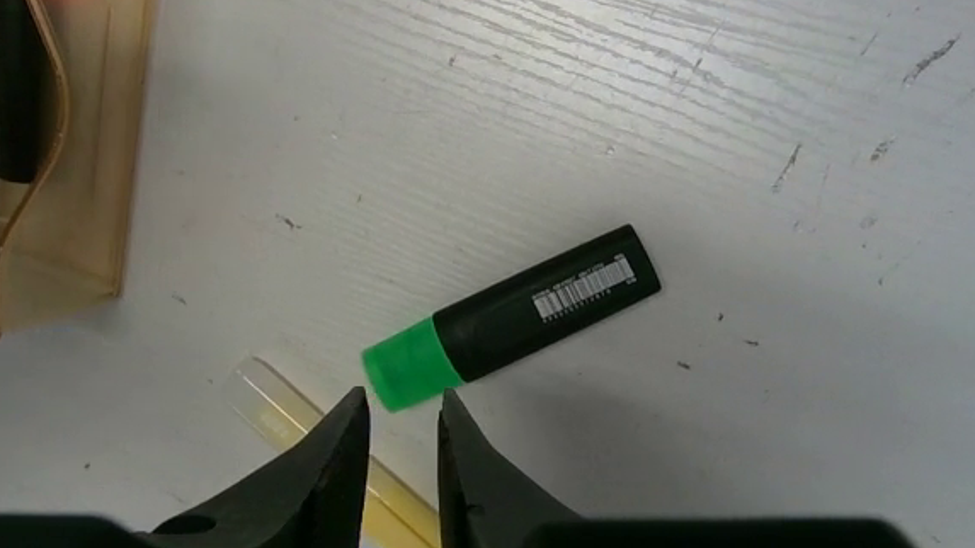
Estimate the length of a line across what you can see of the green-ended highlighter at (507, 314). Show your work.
True span ≈ 2.5 cm
Opposite edges: (494, 286), (526, 354)
Apparent span = √((526 − 494)² + (354 − 286)²) = 75 px
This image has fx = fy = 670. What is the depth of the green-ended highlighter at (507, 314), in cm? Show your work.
Depth = focal length × true span / apparent span = 670 × 2.5 / 75 = 22.3 cm
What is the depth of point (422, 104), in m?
0.228
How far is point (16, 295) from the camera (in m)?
0.261
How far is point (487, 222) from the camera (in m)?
0.231
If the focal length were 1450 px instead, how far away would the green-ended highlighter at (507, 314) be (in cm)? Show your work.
Depth = focal length × true span / apparent span = 1450 × 2.5 / 75 = 48.3 cm
